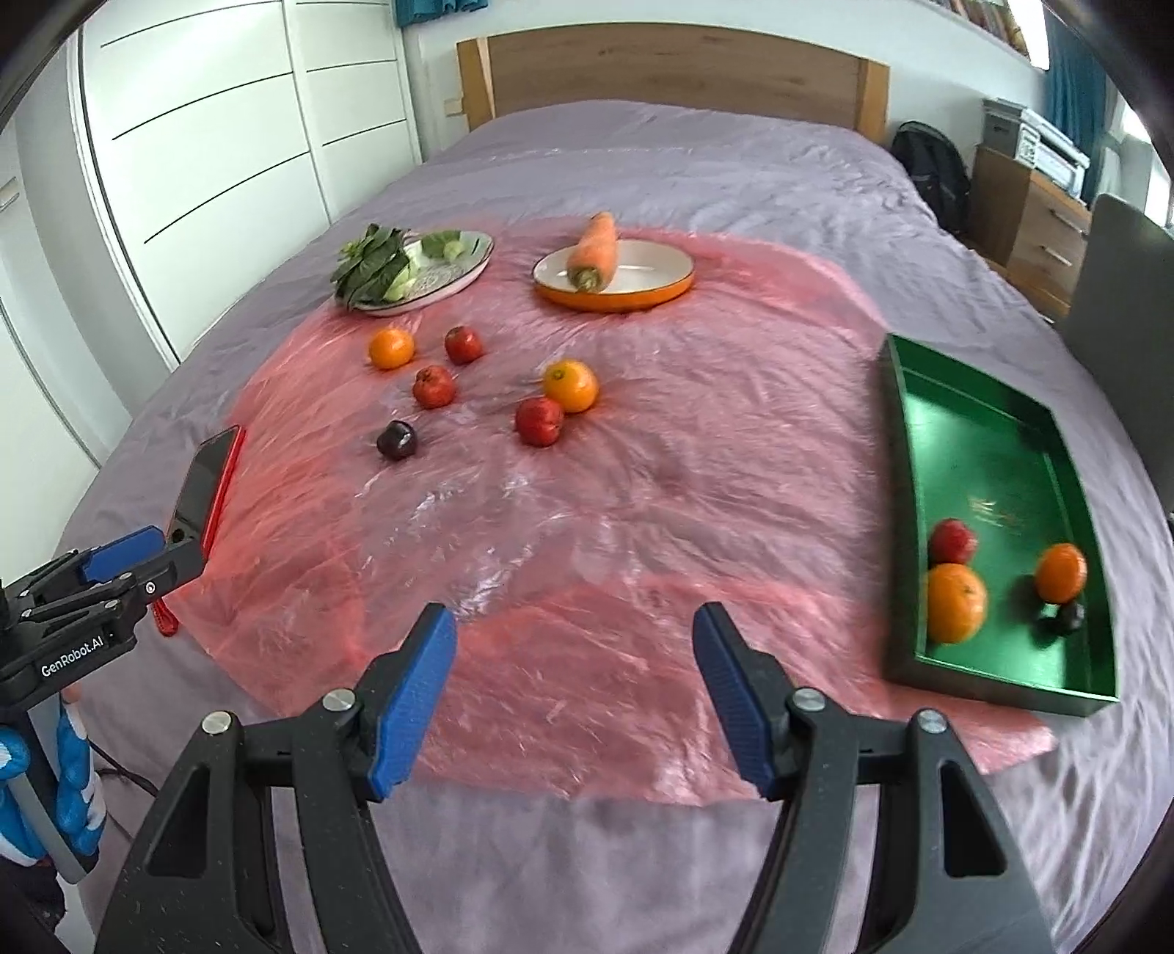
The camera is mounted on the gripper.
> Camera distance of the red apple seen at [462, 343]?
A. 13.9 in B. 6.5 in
A
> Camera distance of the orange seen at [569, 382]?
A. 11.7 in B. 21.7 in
A
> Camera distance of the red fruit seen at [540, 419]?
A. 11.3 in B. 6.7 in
A
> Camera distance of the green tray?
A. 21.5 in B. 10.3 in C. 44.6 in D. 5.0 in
B
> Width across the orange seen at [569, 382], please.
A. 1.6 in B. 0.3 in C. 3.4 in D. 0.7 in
A
